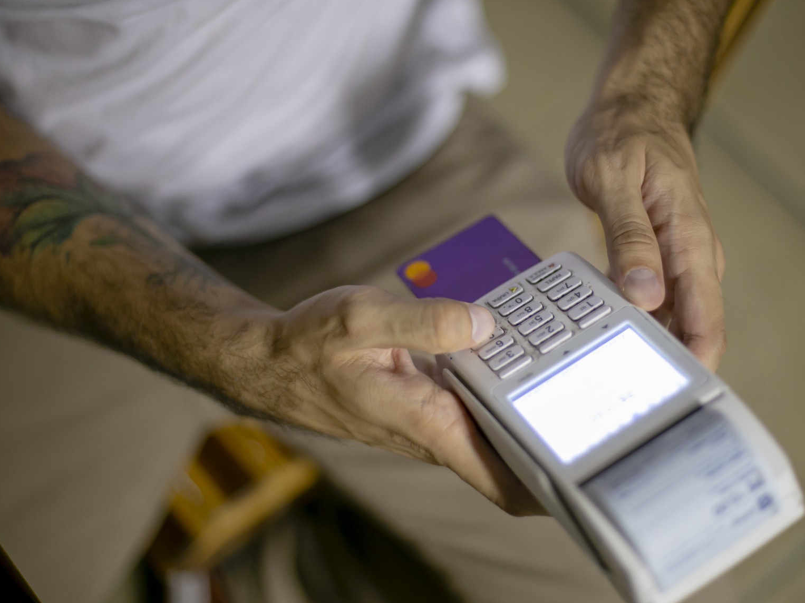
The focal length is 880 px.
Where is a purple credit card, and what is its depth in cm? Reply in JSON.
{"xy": [468, 263], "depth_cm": 42.1}
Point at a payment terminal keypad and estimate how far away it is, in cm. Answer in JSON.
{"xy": [537, 317], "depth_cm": 37.1}
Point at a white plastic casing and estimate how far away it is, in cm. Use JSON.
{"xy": [618, 446], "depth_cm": 33.0}
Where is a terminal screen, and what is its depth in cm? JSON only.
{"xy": [598, 394], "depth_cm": 34.8}
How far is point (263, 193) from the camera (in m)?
0.523
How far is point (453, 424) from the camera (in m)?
0.366
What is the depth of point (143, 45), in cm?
43.8
